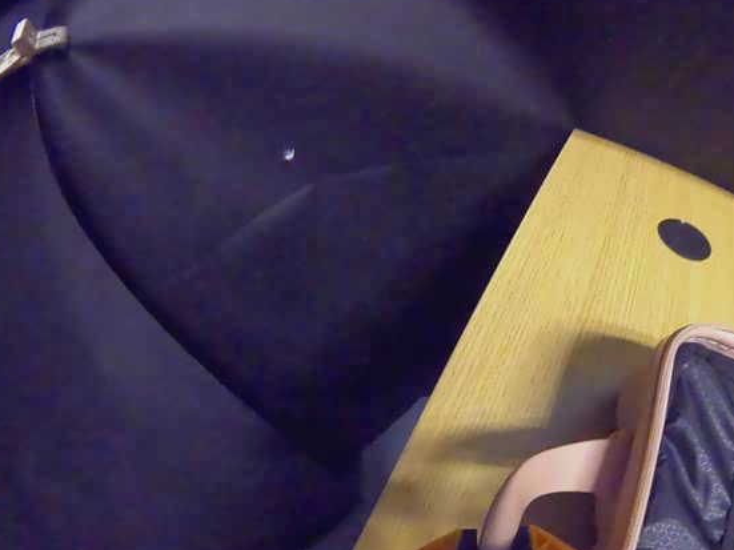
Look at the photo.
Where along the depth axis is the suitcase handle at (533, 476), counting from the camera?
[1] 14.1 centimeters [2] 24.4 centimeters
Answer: 1
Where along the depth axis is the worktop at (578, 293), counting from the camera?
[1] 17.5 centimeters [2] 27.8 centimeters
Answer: 2
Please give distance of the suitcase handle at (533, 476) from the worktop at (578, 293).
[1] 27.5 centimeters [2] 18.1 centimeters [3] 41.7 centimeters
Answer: 2
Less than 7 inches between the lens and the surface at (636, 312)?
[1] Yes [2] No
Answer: 2
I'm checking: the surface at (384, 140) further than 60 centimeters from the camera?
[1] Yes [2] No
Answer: 2
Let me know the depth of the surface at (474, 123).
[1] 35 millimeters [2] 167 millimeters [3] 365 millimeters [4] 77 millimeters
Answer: 3
